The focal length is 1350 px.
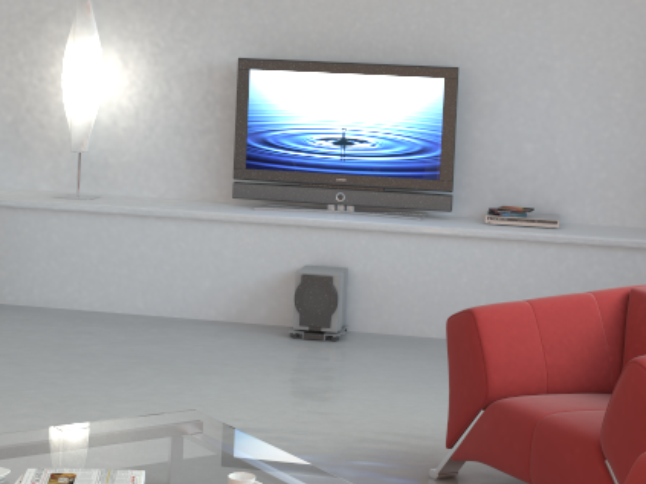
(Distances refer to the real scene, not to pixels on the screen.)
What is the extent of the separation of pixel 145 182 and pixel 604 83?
2.96 meters

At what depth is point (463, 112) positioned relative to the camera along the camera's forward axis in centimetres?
831

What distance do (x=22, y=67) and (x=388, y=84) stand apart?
2.46 metres

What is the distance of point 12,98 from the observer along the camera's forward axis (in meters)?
8.83

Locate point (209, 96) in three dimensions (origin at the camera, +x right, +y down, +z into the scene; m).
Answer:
(-0.72, -0.93, 8.59)

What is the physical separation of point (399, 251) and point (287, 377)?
143 centimetres

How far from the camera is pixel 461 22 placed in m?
8.25

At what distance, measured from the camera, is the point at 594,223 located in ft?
27.1

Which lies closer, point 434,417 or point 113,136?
point 434,417

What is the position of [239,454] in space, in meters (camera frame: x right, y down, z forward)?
(-0.27, 0.67, 4.38)

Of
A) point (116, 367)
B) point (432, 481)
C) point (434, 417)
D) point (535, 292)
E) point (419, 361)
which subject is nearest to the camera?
point (432, 481)

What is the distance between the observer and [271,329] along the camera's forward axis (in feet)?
26.1

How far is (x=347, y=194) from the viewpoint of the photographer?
8.26 metres

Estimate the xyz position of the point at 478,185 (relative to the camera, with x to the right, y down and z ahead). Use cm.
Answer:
(96, -35, 835)

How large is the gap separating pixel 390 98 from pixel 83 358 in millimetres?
2472

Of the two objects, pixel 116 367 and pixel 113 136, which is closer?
pixel 116 367

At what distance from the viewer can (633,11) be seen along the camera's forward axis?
26.4 feet

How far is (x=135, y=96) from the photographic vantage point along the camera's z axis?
8678mm

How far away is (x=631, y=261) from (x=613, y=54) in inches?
52.2

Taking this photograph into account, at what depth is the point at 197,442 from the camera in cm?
449

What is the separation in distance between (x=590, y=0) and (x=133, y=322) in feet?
10.9

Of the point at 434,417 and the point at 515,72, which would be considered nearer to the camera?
the point at 434,417

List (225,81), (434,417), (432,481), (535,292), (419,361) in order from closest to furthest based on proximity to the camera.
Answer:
(432,481) → (434,417) → (419,361) → (535,292) → (225,81)
